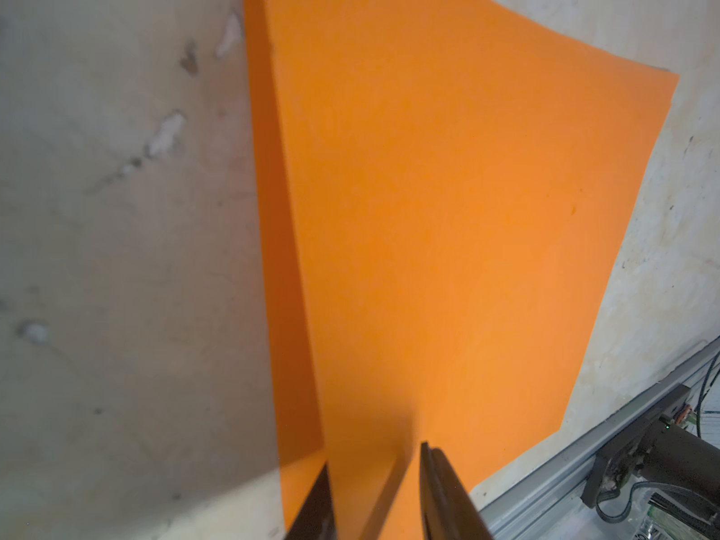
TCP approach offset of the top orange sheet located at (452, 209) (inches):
1.1
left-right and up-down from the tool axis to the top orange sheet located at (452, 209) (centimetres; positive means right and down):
(2.2, -6.6)
